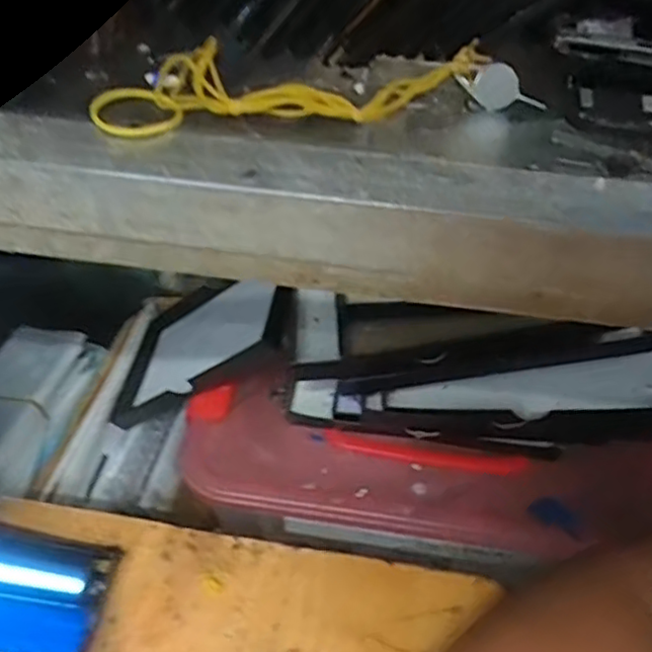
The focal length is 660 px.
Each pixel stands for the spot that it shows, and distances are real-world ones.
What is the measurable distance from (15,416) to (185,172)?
1.178 ft

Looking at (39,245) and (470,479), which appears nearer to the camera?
(39,245)

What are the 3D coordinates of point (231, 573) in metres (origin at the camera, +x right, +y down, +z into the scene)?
(-0.049, 0.129, 0.344)

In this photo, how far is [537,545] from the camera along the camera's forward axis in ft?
1.254

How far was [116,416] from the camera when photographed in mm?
502

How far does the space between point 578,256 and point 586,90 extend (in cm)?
6.9

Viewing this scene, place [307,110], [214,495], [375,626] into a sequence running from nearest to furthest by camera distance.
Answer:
[307,110], [375,626], [214,495]

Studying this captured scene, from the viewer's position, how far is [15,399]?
493 millimetres

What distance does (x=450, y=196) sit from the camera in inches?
7.51

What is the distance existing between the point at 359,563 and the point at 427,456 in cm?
10.1

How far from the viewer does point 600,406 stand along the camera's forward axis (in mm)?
387

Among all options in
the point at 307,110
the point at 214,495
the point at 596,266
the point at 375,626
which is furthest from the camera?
the point at 214,495

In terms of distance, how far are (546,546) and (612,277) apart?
0.785ft

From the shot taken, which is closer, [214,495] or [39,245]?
[39,245]

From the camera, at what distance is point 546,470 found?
41.5 centimetres

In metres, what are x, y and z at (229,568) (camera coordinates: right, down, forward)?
(-0.051, 0.127, 0.346)

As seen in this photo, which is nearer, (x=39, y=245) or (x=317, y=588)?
(x=39, y=245)

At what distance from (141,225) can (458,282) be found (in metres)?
0.101

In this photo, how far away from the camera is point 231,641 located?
323 millimetres

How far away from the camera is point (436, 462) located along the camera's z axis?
42.6 cm

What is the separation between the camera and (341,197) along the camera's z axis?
189mm

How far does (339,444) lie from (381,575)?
0.106m

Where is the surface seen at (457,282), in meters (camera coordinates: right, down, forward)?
(0.041, -0.013, 0.206)
